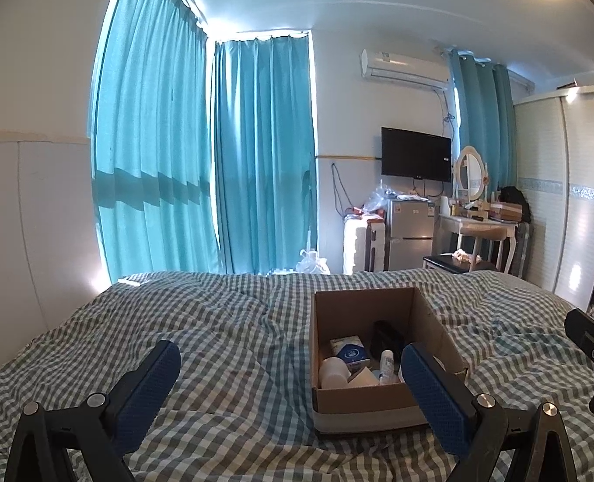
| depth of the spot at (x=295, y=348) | 46.4 cm |
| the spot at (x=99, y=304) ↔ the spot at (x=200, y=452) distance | 61.9 cm |
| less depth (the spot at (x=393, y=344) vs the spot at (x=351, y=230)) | The spot at (x=393, y=344) |
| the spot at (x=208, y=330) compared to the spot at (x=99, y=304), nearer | The spot at (x=208, y=330) |
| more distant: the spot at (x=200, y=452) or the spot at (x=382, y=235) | The spot at (x=382, y=235) |
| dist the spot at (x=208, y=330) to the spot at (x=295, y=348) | 16.3 cm |
